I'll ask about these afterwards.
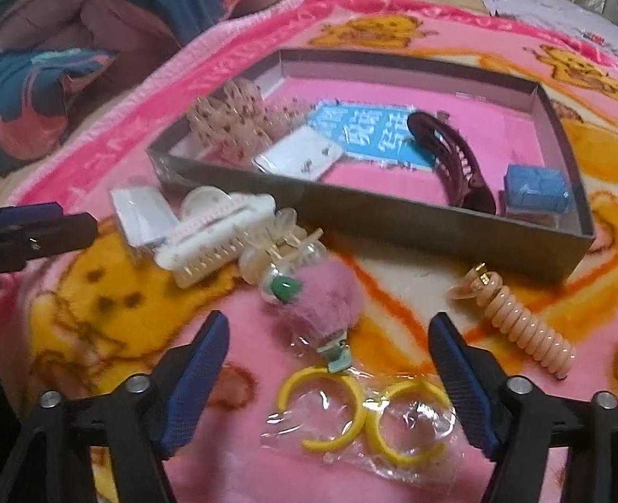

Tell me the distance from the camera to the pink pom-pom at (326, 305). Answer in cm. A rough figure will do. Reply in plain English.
It's about 14 cm away.

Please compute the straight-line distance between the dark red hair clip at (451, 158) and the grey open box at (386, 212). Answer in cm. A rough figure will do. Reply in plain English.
About 7 cm.

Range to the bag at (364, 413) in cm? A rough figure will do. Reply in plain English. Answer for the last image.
Depth: 12 cm.

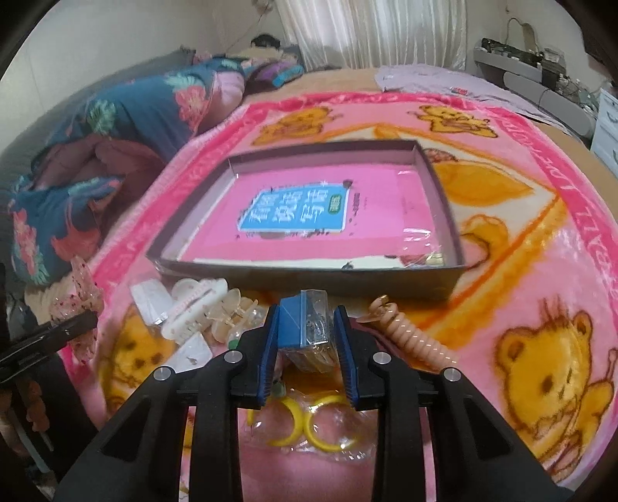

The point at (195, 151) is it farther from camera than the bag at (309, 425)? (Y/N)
Y

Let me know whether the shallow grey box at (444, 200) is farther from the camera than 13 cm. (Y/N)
Y

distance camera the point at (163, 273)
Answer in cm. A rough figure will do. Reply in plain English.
Around 23 cm.

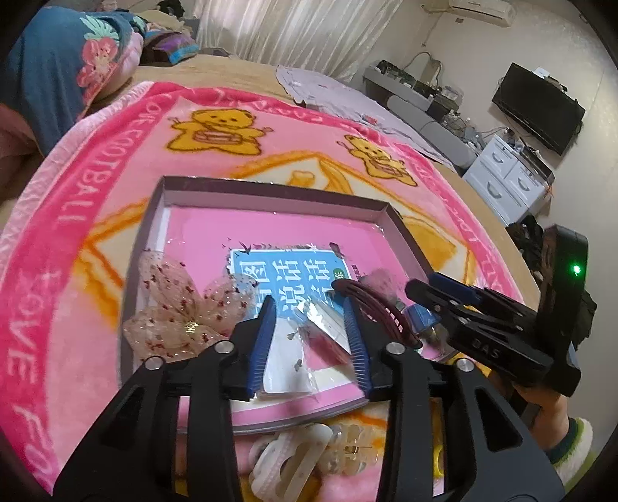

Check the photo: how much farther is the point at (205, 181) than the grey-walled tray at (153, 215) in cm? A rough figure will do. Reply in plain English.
Around 4 cm deeper.

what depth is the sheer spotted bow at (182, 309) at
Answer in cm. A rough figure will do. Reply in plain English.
Maybe 14 cm.

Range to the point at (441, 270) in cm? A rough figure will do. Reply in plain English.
Around 34 cm.

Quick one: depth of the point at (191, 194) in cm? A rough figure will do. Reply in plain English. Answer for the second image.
Maybe 29 cm.

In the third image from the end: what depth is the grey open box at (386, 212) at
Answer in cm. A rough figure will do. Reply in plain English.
Around 17 cm.

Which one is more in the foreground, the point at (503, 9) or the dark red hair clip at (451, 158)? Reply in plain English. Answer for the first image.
I'd say the dark red hair clip at (451, 158).

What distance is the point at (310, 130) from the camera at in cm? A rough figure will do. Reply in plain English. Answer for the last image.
Roughly 52 cm from the viewpoint.

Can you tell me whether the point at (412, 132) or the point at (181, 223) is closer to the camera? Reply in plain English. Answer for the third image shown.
The point at (181, 223) is in front.

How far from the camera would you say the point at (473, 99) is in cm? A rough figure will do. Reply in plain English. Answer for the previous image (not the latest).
It's 50 cm away.

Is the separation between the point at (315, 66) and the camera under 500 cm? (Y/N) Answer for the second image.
Y

